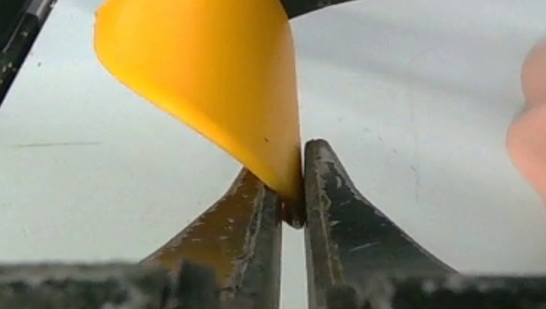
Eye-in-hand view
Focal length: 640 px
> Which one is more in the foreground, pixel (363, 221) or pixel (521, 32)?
Pixel (363, 221) is nearer the lens.
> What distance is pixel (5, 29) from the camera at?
I'd say 18.7 inches.
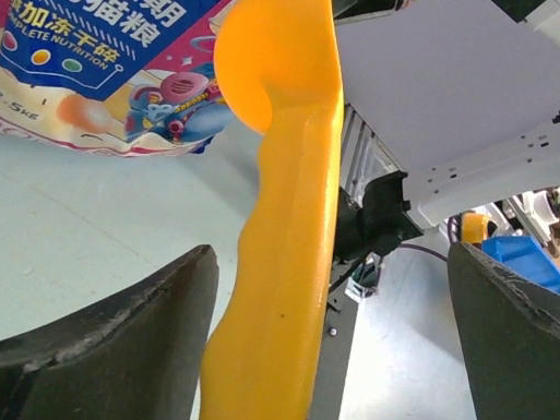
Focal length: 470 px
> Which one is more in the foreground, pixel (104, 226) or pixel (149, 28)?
Pixel (149, 28) is nearer the lens.
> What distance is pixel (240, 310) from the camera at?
I'd say 4.3 inches.
